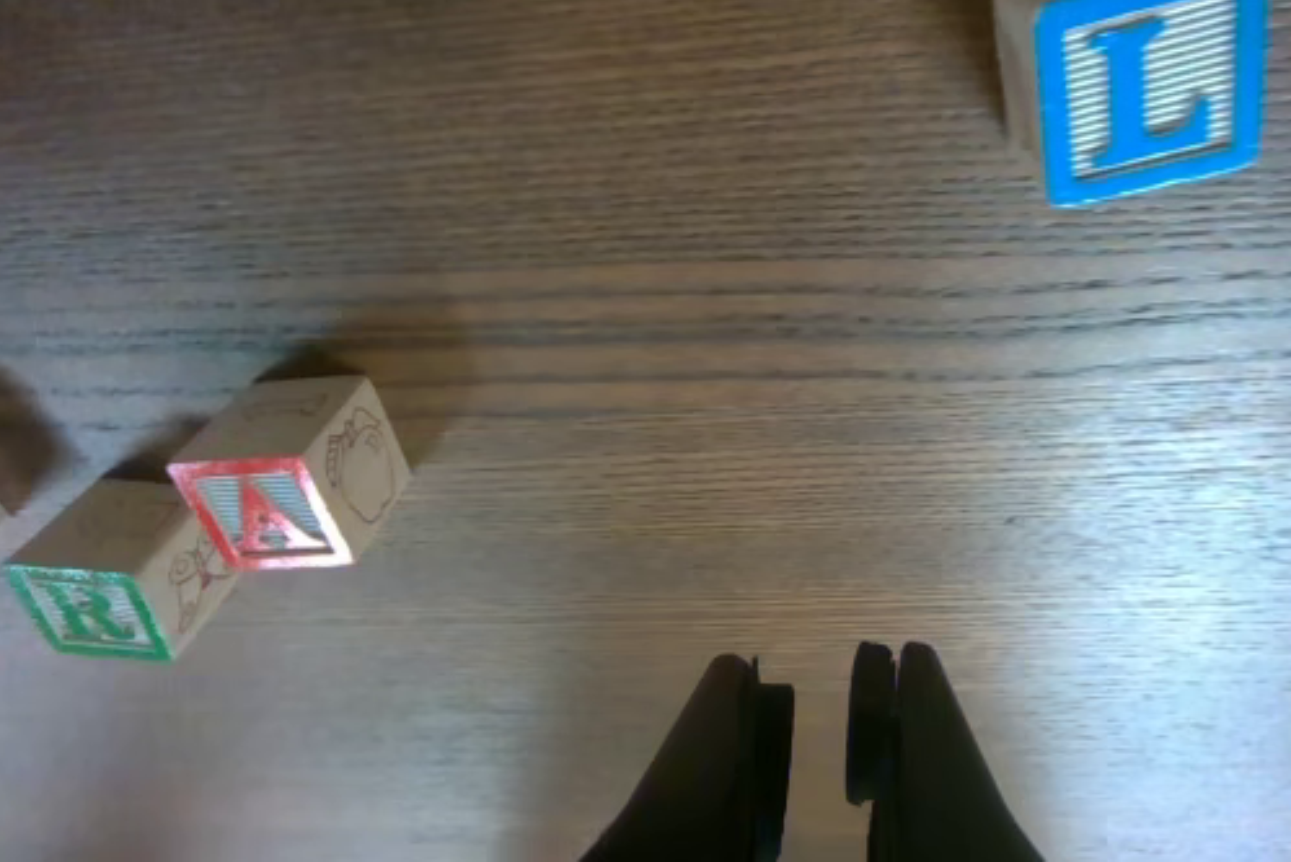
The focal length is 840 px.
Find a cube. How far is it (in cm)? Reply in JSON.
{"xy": [122, 578], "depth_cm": 18.6}
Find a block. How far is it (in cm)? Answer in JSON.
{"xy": [1129, 22], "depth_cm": 11.5}
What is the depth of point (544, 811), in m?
0.284
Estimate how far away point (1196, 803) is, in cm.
26.3
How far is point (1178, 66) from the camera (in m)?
0.118
